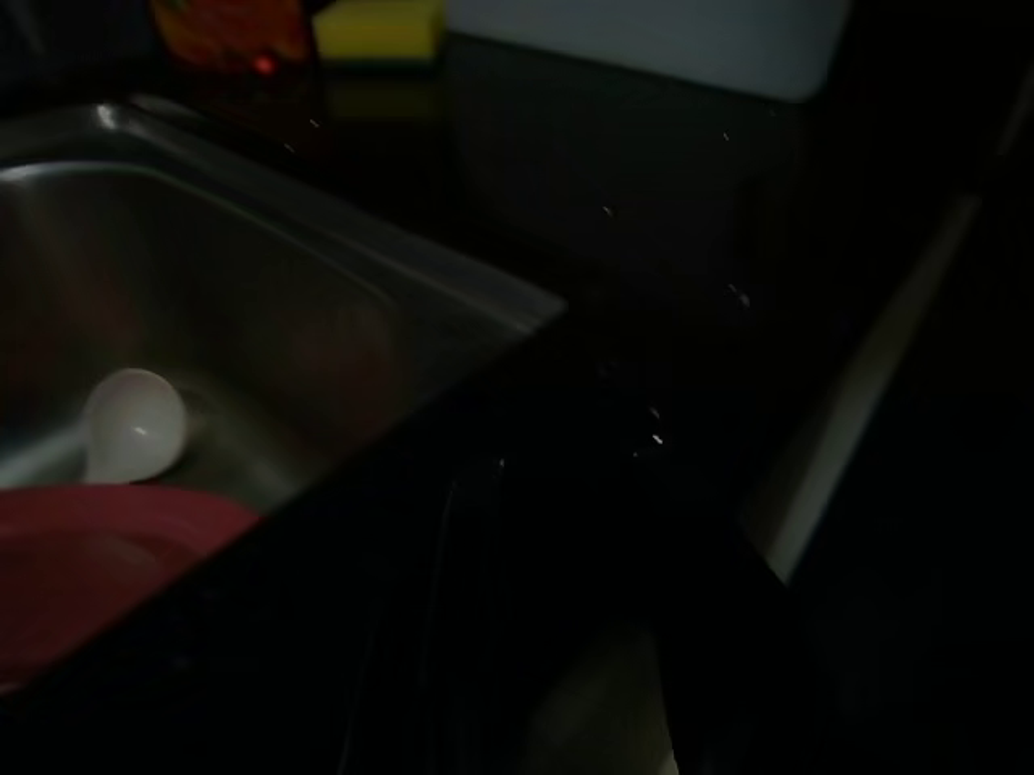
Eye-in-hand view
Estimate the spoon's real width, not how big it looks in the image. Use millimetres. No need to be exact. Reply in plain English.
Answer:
The estimated width of the spoon is 73mm.
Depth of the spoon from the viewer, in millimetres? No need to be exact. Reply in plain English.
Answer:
The spoon sits 434mm from the camera.
